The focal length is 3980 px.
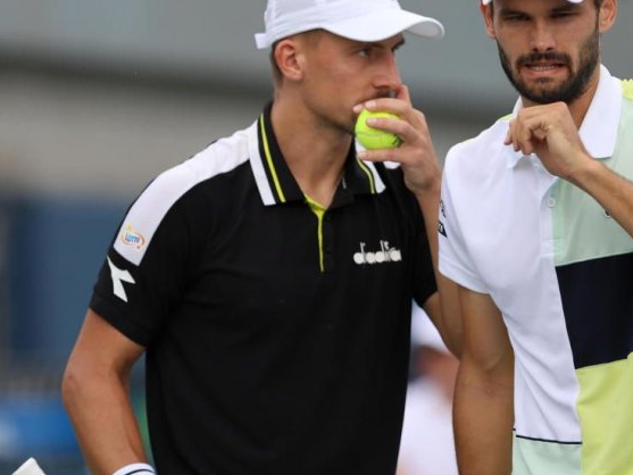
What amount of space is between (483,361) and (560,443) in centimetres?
86

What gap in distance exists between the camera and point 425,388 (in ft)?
52.7

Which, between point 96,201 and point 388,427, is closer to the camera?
point 388,427

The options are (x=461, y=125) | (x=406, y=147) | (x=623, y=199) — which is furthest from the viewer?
(x=461, y=125)

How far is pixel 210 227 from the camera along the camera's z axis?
35.1ft

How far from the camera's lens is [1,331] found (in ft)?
93.3

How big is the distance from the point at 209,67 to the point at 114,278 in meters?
20.7

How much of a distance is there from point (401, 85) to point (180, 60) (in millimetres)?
19958

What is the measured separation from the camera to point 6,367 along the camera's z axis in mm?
24329

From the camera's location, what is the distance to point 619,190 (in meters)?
8.72

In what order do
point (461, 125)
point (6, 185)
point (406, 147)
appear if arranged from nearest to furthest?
1. point (406, 147)
2. point (6, 185)
3. point (461, 125)

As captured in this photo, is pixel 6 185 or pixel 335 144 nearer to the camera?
pixel 335 144

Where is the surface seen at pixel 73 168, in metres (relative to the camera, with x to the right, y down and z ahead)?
(-1.82, -0.51, 29.77)

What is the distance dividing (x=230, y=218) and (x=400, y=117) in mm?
625

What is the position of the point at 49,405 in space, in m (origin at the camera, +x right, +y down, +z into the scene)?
(-1.56, 0.98, 23.19)

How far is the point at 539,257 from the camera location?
950cm

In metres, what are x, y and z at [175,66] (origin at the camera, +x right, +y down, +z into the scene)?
(-1.09, -1.32, 30.75)

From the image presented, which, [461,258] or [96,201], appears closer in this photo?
[461,258]

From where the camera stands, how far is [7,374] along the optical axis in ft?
77.2

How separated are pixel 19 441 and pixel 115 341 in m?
12.3

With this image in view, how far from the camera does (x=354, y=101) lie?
10.7m

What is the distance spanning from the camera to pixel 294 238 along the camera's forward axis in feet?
35.3

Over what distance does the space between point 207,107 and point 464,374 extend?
21798 mm
